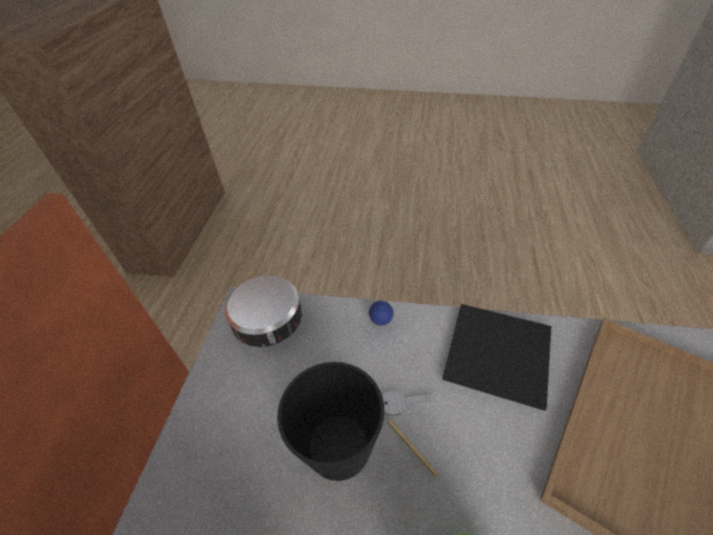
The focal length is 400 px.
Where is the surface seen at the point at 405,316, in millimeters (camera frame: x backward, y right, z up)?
(-478, 58, -59)

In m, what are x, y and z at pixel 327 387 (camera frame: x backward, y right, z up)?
(-0.365, -0.026, -0.109)

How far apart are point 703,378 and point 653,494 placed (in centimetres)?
14.4

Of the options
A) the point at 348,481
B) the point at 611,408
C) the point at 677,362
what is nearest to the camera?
the point at 348,481

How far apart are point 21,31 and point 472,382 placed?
129.0 centimetres

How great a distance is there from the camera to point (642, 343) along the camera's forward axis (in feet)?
1.427

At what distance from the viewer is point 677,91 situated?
165.0 cm

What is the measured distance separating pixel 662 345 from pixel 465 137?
6.097ft

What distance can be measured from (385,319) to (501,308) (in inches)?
39.38

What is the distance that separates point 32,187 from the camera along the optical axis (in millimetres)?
1977

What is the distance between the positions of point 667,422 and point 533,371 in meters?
0.122

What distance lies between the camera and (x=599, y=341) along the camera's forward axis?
430 mm

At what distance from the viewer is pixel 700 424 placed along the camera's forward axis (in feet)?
1.227

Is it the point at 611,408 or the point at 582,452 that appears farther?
the point at 611,408

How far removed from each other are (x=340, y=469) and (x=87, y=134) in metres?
1.179

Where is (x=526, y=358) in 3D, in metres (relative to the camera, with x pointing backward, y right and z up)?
(-0.426, 0.180, -0.097)

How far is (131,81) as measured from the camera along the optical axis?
1.216 m

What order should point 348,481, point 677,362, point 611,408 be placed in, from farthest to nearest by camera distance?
point 677,362, point 611,408, point 348,481

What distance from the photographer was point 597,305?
52.39 inches

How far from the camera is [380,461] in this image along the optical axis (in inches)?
14.51

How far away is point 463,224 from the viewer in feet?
5.376

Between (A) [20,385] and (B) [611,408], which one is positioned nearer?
(B) [611,408]

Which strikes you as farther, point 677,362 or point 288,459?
point 677,362
